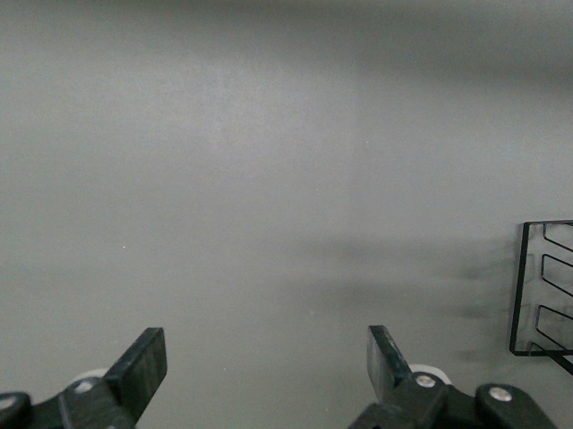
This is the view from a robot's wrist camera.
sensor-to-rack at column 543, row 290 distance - 56.2 cm
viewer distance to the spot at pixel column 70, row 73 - 52.0 cm
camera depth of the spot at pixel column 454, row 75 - 50.9 cm
